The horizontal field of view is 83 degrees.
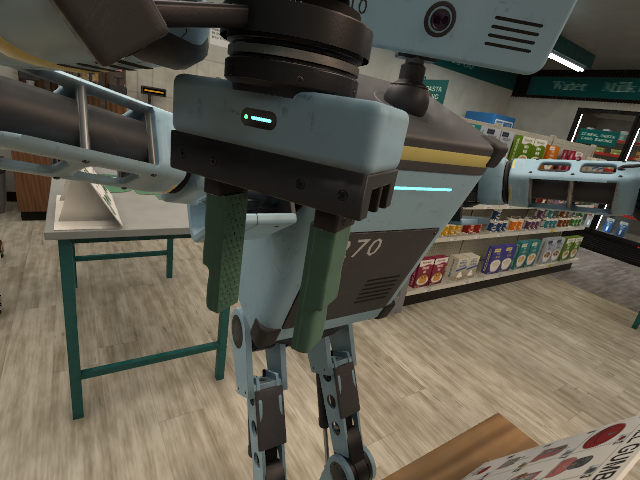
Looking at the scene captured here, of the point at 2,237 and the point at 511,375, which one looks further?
the point at 2,237

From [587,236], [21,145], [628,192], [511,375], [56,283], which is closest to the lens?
[21,145]

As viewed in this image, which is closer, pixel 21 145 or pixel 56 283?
pixel 21 145

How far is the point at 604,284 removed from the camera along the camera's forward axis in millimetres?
4030

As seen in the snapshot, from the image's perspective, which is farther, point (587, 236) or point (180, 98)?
point (587, 236)

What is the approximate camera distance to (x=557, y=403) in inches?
77.89

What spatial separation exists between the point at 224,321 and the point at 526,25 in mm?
1511

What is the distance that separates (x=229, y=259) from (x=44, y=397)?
1.795 meters

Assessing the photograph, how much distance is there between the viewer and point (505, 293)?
332.9cm

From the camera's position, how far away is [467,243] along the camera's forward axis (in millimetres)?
3385

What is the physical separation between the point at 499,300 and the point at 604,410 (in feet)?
4.073

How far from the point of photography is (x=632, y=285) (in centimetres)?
415.7

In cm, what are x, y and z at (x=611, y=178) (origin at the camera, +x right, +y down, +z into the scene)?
(47.4, -10.0, 58.6)

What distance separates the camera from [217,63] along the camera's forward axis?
406.8 cm

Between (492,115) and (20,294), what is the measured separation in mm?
6623

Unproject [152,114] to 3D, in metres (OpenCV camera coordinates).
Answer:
(-0.171, -0.128, 0.369)

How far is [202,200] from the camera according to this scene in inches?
18.77

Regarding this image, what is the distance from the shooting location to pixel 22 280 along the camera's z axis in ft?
7.456

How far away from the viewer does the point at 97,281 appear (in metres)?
2.402

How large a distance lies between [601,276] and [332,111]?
17.555 ft

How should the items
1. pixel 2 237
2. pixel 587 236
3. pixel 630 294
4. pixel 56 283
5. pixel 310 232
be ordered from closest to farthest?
pixel 310 232 < pixel 56 283 < pixel 2 237 < pixel 630 294 < pixel 587 236

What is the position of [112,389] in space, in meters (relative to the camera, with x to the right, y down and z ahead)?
(-0.913, 0.658, 1.587)

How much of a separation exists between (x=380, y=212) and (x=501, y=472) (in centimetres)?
38.7
